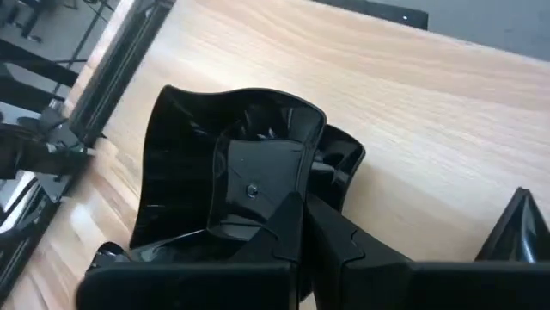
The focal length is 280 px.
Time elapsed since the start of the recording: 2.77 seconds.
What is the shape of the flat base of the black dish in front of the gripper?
The flat base of the dish is roughly square.

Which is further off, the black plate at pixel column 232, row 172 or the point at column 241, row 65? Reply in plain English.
Of the black plate at pixel column 232, row 172 and the point at column 241, row 65, the one sitting further away is the point at column 241, row 65.

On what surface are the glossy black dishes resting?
The glossy black dishes are resting on a light wooden tabletop.

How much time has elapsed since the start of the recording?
2.77 seconds

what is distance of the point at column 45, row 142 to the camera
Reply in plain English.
Relative to the camera, the point at column 45, row 142 sits at a depth of 52.7 cm.

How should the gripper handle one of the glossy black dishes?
The gripper should grasp the dish gently by its rim and lift it steadily so that it does not slip.

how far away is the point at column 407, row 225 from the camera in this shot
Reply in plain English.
The point at column 407, row 225 has a depth from the camera of 14.9 cm.

